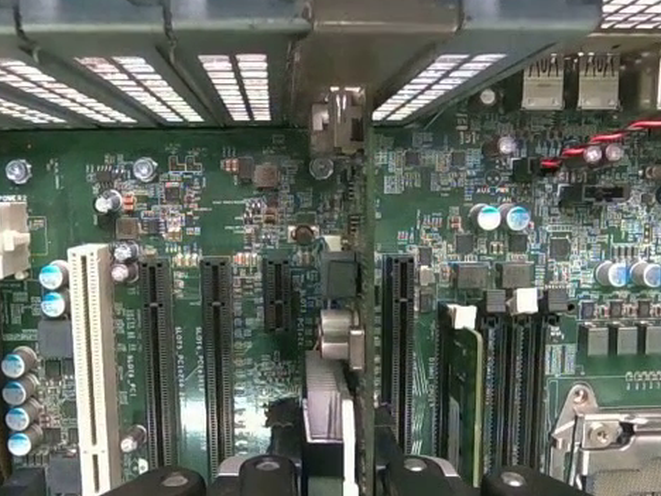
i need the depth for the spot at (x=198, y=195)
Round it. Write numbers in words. eighteen centimetres
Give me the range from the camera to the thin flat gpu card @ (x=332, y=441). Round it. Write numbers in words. thirteen centimetres
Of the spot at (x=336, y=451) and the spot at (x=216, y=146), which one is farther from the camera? the spot at (x=216, y=146)
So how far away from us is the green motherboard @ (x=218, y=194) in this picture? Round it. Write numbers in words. eighteen centimetres
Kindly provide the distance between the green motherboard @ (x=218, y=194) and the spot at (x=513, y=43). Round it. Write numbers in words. twelve centimetres
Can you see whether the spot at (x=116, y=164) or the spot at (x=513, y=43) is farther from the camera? the spot at (x=116, y=164)
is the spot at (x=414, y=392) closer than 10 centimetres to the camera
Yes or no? no
